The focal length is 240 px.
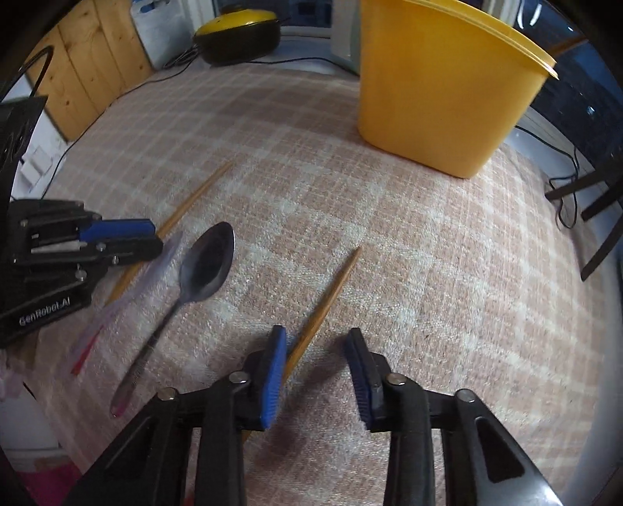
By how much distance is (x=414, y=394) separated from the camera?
66 millimetres

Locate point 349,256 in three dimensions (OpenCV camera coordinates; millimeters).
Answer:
(22, -9, 144)

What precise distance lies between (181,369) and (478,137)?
25.2 cm

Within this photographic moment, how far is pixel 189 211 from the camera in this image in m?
0.16

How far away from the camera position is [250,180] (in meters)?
0.17

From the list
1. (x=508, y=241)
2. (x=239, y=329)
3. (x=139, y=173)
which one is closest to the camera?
(x=239, y=329)

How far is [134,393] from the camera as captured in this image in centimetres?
11.0

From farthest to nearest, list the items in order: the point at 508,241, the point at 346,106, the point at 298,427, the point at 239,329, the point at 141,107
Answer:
the point at 141,107
the point at 346,106
the point at 508,241
the point at 239,329
the point at 298,427

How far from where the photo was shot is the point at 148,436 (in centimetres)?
4.7

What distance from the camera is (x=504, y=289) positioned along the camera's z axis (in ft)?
0.44

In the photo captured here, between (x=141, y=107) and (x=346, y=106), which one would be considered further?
(x=141, y=107)

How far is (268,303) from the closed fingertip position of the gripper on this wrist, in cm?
3.2

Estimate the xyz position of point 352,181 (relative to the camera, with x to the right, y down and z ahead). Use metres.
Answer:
(0.029, -0.065, 0.165)

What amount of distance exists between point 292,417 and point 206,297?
3.34 inches

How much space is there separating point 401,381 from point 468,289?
0.324 ft

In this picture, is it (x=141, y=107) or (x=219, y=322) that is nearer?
(x=219, y=322)

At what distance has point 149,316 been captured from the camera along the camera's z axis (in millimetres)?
129

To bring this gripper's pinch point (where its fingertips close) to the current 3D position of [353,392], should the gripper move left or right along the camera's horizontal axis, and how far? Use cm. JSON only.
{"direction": "right", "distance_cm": 2.0}

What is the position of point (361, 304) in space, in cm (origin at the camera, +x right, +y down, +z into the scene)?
(2.7, 2.0, 13.3)

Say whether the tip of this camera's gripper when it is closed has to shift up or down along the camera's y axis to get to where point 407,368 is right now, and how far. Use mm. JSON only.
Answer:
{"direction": "down", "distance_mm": 19}

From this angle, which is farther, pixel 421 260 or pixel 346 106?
pixel 346 106

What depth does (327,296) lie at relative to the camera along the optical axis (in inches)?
5.32

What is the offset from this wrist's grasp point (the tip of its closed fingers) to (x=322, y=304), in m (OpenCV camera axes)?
(0.004, -0.018, 0.004)

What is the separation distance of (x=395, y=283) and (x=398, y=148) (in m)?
0.11

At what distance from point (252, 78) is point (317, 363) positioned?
345 millimetres

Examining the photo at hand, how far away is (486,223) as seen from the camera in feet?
0.51

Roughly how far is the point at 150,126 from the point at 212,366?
11.71 inches
